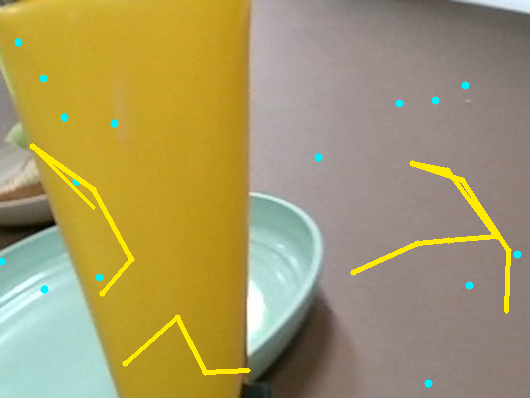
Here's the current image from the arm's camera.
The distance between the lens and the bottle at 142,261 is 0.108 m.
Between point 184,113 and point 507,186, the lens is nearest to point 184,113.
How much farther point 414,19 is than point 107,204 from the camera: 0.710 m.
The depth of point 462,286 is 0.289 m.
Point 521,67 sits 0.542 m from the camera.
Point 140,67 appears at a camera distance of 0.097 m.
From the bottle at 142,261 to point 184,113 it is 0.024 m.
